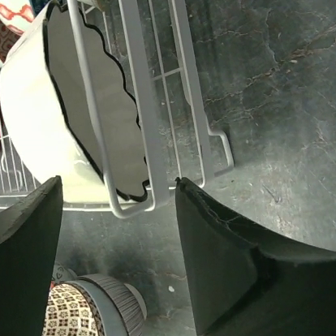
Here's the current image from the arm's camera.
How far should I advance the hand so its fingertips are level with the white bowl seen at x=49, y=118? It's 1.3 inches.
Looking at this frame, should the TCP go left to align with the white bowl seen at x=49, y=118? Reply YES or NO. YES
